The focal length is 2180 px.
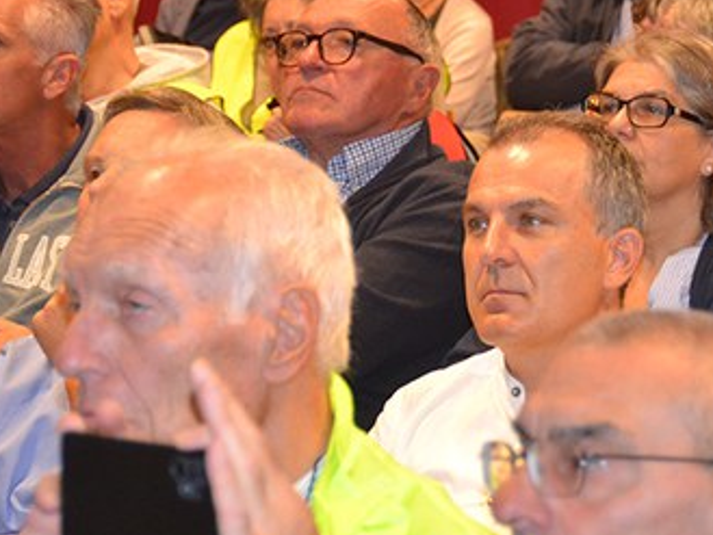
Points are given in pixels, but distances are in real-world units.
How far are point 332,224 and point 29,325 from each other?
176 centimetres

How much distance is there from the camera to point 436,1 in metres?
5.64

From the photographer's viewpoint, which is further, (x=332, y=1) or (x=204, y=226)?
(x=332, y=1)

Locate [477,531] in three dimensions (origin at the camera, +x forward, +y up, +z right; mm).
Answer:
(2198, -266, 122)

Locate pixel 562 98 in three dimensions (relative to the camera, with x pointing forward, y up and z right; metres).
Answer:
(5.08, 0.40, 0.48)

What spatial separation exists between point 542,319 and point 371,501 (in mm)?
988

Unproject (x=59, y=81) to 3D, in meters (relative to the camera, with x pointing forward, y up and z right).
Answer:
(4.24, 0.36, -0.58)

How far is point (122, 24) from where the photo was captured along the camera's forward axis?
5178mm

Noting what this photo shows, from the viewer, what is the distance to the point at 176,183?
83.3 inches

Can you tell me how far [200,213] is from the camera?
2.09m

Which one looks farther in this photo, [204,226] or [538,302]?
[538,302]

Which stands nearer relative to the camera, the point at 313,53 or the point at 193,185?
the point at 193,185

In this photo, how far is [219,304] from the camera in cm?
207

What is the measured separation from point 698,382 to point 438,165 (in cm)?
204

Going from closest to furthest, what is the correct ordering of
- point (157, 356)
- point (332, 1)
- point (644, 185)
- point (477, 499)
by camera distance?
point (157, 356) → point (477, 499) → point (644, 185) → point (332, 1)

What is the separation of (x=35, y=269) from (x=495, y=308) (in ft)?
3.93

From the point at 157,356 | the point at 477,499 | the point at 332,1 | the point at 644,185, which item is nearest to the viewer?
the point at 157,356

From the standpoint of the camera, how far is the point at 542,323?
10.1 ft

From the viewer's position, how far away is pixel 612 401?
1862 millimetres

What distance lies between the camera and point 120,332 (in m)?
2.06

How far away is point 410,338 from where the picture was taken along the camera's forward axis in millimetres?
3631

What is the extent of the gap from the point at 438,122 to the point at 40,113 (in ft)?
2.59

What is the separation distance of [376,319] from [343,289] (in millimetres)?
1427
